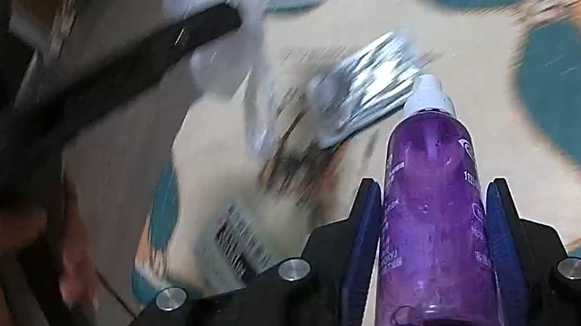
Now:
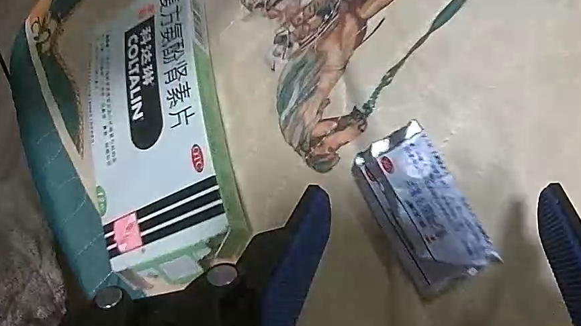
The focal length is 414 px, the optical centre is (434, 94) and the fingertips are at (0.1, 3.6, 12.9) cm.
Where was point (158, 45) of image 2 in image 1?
[237, 234]
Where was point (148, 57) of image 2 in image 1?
[234, 243]
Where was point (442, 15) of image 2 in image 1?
[365, 151]
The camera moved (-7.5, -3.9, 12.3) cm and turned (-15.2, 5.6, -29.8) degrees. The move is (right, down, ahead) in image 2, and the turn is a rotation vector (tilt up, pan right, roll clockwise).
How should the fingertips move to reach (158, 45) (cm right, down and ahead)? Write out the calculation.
In image 1: (237, 234)
Lens distortion: too large to triangulate
Depth ≈ 15.3 cm
Right of the camera ≈ -12.3 cm
Down from the camera ≈ -2.1 cm
Offset = (right, down, depth) − fingertips = (-12.3, -2.1, 15.3) − (0.1, 3.6, 12.9) = (-12.4, -5.7, 2.4) cm
Would closing now pinch that exact spot? no
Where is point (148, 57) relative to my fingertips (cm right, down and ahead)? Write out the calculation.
In image 1: (234, 243)
Lens distortion: too large to triangulate
Depth ≈ 15.1 cm
Right of the camera ≈ -12.7 cm
Down from the camera ≈ -1.6 cm
Offset = (right, down, depth) − fingertips = (-12.7, -1.6, 15.1) − (0.1, 3.6, 12.9) = (-12.8, -5.2, 2.2) cm
Would closing now pinch that exact spot? no
